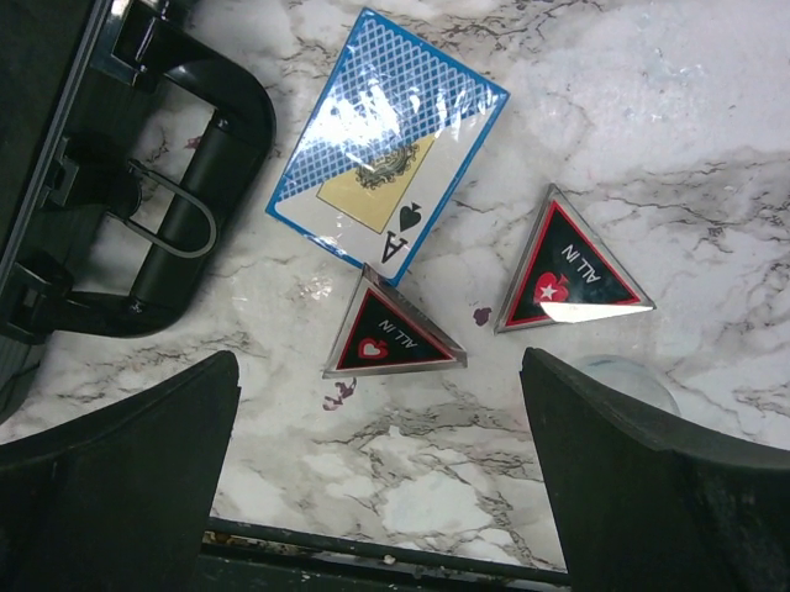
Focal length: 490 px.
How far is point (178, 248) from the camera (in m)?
0.213
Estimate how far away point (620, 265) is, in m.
0.206
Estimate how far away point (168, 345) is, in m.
0.254
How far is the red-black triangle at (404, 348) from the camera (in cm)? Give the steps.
True size ≈ 4.3 cm
Edge pixels: (352, 328), (438, 361)
Apparent size = sqrt((438 - 352)^2 + (361 - 328)^2) = 92 px
Depth = focal length * true size / apparent size = 490 * 4.3 / 92 = 22.9 cm
